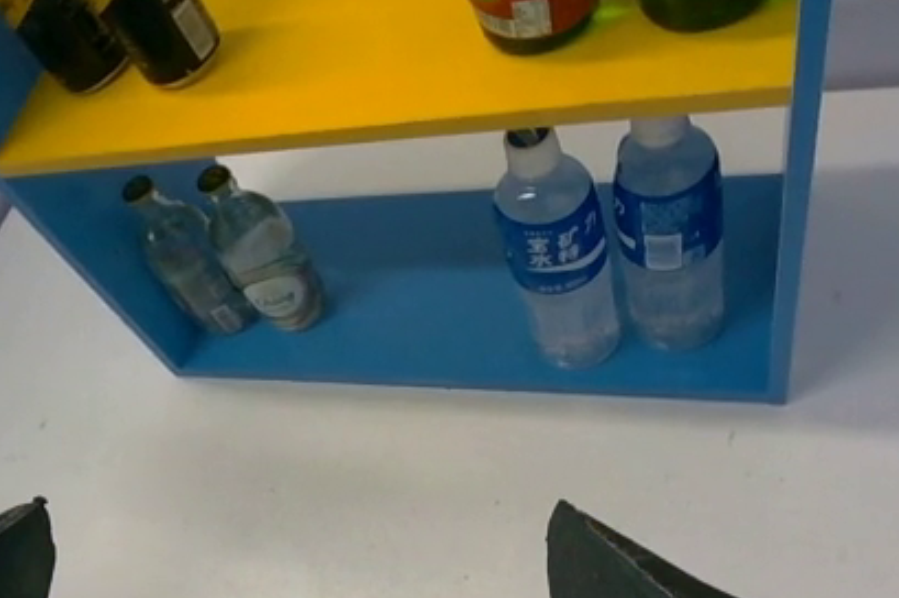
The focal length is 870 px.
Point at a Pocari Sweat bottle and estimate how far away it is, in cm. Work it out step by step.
Pixel: (550, 216)
Endpoints: (508, 259), (604, 235)
Span in the image = √((604 − 508)² + (259 − 235)²) = 99 px
True span ≈ 6.0 cm
Depth = focal length × true span / span in the image = 870 × 6.0 / 99 = 52.7 cm
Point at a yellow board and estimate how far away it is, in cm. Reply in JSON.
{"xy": [354, 40], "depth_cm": 50.5}
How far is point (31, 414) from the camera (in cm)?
86.2
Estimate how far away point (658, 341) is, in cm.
62.0
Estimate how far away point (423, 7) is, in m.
0.50
